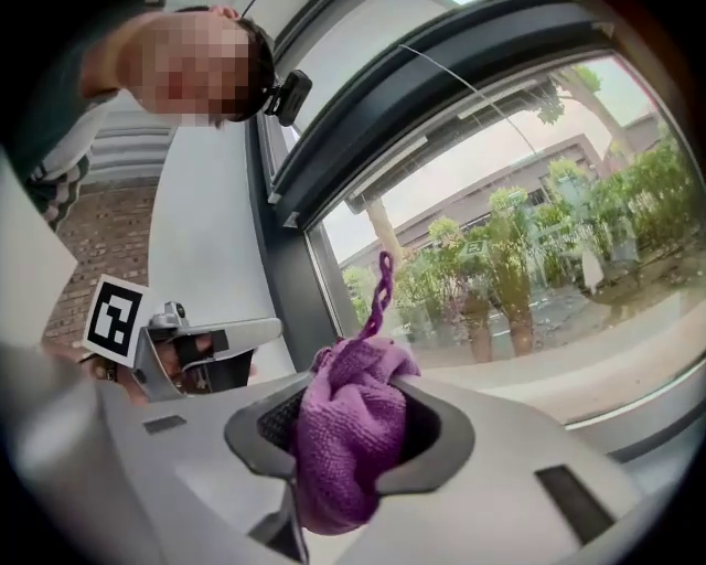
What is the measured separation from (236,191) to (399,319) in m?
0.523

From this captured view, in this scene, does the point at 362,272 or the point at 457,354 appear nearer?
the point at 457,354

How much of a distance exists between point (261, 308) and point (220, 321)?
94 mm

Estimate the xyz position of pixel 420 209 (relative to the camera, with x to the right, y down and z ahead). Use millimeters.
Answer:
(115, -135, 260)

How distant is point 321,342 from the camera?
0.373 metres

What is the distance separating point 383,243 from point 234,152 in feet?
1.812

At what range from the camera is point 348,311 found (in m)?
0.411

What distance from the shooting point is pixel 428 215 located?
0.833 feet

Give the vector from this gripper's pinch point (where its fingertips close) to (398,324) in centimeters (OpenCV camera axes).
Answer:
(9.8, 2.3, 22.1)

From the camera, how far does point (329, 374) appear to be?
8.6 centimetres

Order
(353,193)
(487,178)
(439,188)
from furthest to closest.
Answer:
(353,193), (439,188), (487,178)

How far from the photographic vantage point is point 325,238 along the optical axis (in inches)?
16.29

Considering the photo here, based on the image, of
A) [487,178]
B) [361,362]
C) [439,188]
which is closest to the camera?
[361,362]

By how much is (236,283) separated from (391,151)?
40.9cm

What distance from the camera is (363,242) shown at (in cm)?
34.8

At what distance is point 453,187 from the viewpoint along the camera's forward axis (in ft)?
0.713

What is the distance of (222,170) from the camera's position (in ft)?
1.095

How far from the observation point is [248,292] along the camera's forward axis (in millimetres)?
336

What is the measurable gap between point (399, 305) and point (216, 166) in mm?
601

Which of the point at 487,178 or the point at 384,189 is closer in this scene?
the point at 487,178

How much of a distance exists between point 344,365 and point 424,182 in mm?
301

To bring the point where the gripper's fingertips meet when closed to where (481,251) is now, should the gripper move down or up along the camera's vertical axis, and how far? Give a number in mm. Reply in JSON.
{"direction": "up", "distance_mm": 108}

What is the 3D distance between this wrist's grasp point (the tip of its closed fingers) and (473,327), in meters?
0.241

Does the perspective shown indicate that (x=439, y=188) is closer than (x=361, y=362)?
No

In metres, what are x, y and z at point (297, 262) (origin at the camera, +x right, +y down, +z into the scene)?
(-0.141, -0.064, 0.399)

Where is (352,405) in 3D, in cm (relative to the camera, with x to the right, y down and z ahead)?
(-0.1, 5.3, 6.6)

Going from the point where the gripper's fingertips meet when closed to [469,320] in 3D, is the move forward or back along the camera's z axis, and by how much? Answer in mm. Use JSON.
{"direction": "forward", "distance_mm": 132}
